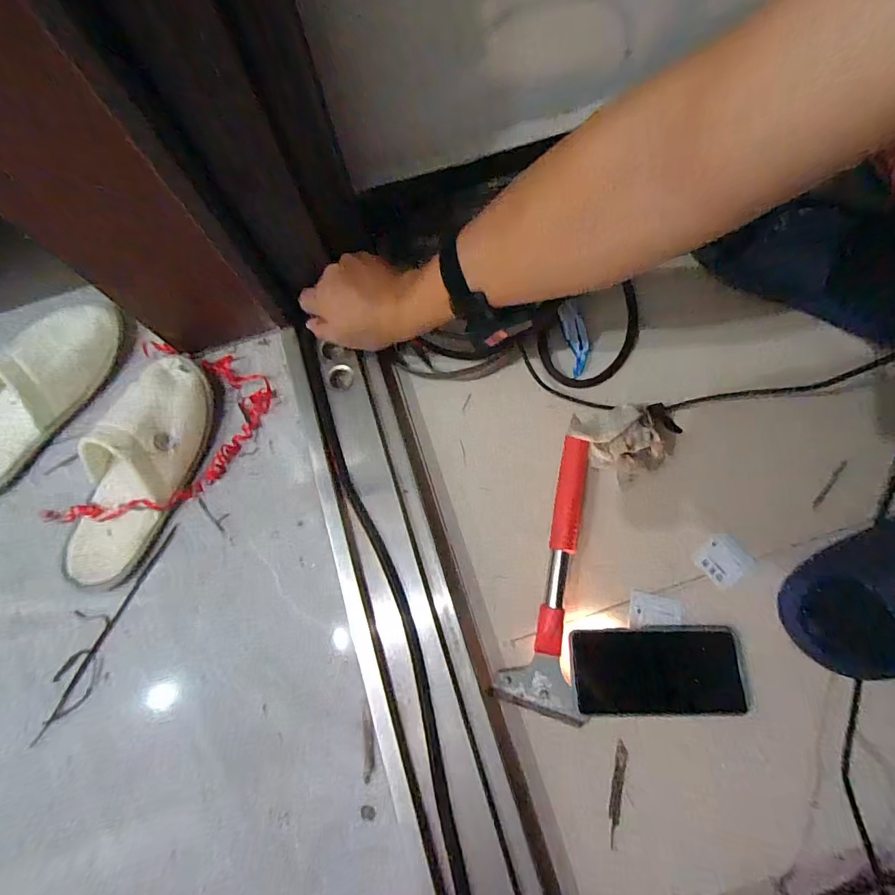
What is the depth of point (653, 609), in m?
0.468
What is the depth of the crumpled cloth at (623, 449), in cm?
49.8
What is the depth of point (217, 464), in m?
0.505
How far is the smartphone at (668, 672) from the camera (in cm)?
44.4
